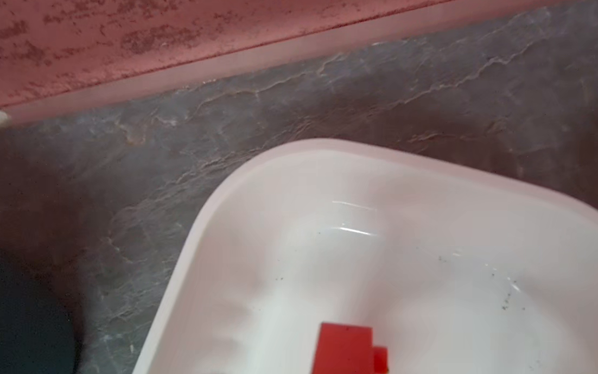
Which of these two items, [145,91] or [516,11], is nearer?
[516,11]

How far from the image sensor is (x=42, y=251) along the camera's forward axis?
229 mm

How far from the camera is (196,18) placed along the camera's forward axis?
24.8 centimetres

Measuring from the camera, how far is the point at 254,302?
7.10 inches

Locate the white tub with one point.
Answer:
(414, 246)

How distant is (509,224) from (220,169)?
0.513 ft

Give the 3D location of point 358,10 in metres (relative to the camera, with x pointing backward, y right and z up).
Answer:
(-0.254, 0.040, 0.110)

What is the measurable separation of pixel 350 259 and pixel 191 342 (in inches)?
3.26

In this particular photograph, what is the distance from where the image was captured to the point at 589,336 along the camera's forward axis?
0.127 metres

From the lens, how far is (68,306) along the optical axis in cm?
21.2

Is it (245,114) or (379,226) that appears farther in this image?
(245,114)

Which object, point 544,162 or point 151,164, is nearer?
point 544,162

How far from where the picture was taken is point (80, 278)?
21.7 cm

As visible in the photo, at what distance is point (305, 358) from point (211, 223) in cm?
8.1

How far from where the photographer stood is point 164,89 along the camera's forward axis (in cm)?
25.7

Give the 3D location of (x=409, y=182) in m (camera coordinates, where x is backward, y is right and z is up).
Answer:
(-0.136, 0.042, 0.001)

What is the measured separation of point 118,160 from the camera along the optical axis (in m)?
0.241

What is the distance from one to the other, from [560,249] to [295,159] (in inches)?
3.92
